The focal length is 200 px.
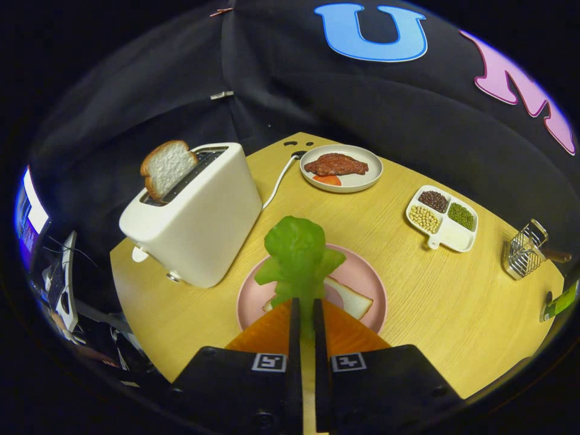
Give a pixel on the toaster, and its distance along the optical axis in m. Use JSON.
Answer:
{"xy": [196, 223], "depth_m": 0.229}

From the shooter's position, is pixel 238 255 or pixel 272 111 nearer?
pixel 238 255

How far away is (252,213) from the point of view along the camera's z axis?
1.177 feet

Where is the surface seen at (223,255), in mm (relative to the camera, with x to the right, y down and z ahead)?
(-105, 66, 292)

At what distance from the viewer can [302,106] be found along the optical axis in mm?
626

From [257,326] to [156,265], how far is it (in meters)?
0.369

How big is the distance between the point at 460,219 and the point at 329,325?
379mm

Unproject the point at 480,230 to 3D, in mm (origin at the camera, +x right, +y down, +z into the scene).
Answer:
(399, 26, 271)

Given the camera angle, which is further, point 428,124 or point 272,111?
point 272,111

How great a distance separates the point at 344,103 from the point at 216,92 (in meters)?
0.576

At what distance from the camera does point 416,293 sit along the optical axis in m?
0.236

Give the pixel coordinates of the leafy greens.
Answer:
[299,257]

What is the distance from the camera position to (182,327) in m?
0.248

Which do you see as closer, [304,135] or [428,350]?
[428,350]

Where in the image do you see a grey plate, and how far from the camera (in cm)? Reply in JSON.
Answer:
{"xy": [368, 175], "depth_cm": 44.2}

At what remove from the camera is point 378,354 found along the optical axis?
0.058 m

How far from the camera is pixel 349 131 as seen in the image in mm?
565

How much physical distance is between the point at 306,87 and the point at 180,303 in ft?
2.524

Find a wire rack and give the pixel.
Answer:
[524,251]

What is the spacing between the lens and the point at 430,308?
0.693 feet

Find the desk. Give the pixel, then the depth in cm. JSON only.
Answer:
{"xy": [449, 302], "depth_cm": 20.5}

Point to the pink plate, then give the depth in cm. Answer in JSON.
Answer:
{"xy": [368, 281], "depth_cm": 25.3}

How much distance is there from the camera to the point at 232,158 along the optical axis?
274 millimetres
